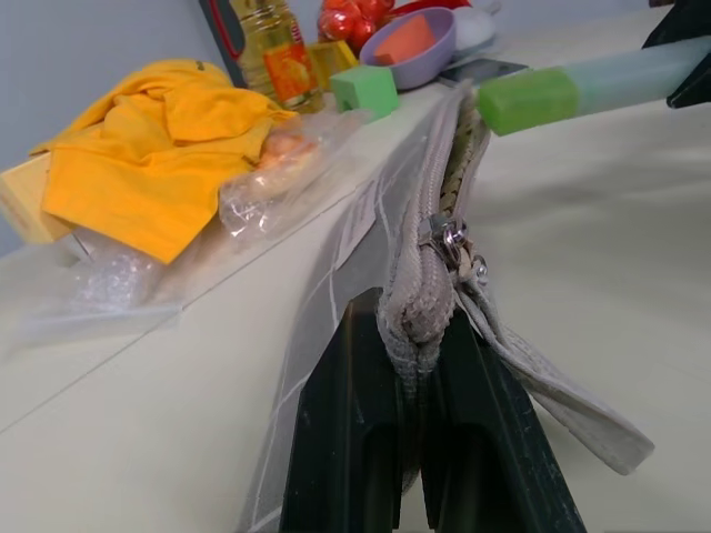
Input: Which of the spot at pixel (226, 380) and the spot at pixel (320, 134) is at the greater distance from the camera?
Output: the spot at pixel (320, 134)
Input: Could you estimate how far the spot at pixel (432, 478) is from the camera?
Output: 0.066 m
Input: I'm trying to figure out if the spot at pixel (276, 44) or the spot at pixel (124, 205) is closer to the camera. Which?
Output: the spot at pixel (124, 205)
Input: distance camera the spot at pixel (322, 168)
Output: 0.382 m
